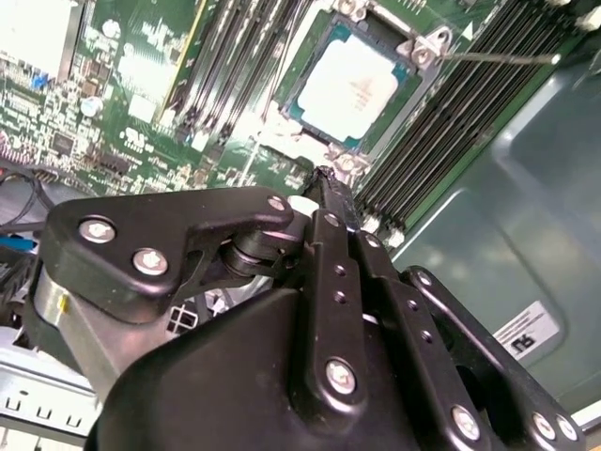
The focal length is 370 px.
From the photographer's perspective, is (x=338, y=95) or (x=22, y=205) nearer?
(x=338, y=95)

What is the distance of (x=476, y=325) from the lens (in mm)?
107

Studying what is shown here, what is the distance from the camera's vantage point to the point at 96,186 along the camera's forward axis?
0.795 feet

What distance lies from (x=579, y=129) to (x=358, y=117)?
0.106 metres

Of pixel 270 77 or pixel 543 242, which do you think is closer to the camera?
pixel 543 242

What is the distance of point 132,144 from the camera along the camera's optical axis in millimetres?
226

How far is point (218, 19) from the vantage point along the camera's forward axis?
0.604ft

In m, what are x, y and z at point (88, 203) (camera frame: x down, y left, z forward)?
(-0.004, 0.043, 0.075)

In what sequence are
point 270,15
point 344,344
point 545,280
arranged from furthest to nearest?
1. point 270,15
2. point 545,280
3. point 344,344

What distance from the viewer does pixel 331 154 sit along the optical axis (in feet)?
0.732

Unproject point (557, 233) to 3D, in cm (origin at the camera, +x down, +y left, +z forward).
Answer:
(0.5, -11.1, 15.8)

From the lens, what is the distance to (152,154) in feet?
0.754

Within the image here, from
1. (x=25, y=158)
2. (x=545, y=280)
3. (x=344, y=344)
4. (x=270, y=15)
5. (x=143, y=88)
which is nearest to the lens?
(x=344, y=344)

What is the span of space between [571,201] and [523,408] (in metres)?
0.115

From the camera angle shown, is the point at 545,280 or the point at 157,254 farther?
the point at 545,280

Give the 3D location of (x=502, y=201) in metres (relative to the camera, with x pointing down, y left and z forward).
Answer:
(-0.011, -0.107, 0.195)

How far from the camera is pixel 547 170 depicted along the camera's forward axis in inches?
7.04

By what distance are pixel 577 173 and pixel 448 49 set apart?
3.47 inches

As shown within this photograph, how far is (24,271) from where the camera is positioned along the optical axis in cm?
21.0

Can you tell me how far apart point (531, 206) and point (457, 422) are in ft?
0.485

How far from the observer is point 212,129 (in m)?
0.211

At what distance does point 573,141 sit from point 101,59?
0.796 feet

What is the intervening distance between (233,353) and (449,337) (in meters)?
0.069
